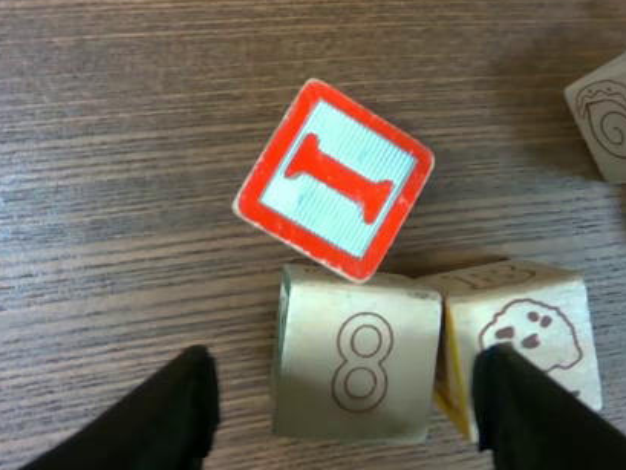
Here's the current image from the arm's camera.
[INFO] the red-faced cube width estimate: 29 mm.
